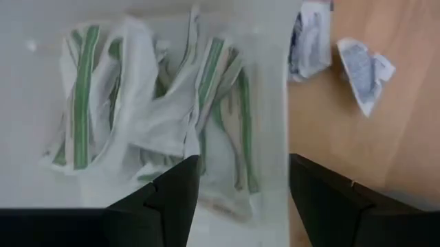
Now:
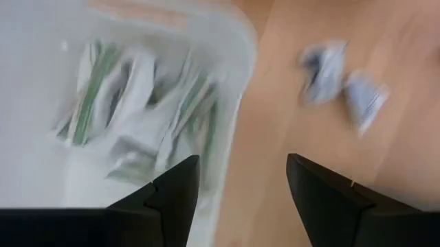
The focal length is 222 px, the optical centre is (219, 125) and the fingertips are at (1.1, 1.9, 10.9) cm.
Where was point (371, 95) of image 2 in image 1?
[373, 66]
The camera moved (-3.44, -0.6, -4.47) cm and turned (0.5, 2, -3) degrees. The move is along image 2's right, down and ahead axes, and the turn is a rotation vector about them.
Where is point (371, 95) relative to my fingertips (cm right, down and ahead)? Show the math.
Match in image 1: (373, 66)
Lens distortion: small
With the camera's turn undone = (373, 66) rotated by (-0.5, -2, 3) degrees = (364, 77)
Shift in y = 77 - 95 = -18 px
Pixels from centre = 77 - 125 = -48 px
Depth = (focal length * move down - pixels from centre * move ahead) / shift = (222 * (-0.6) - (-48) * (-4.47)) / (-18) = (-133.2 - 214.56) / (-18) = -347.76 / (-18) = 19.3 cm
Right of the camera: about 13.4 cm
Down from the camera: about -2.7 cm
From the fingertips = (right, down, depth) - fingertips = (13.4, -2.7, 19.3) - (1.1, 1.9, 10.9) = (12.3, -4.6, 8.4) cm
Between the fingers? no
